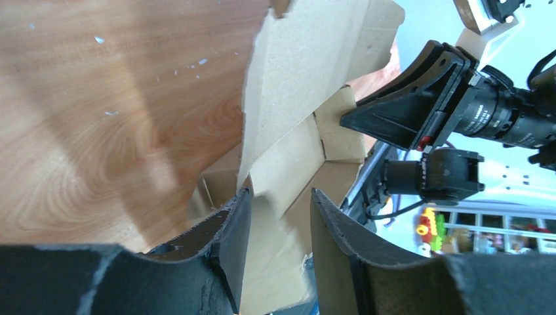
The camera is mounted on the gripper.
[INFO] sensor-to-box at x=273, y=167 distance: 275 mm
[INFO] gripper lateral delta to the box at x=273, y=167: left 9 mm
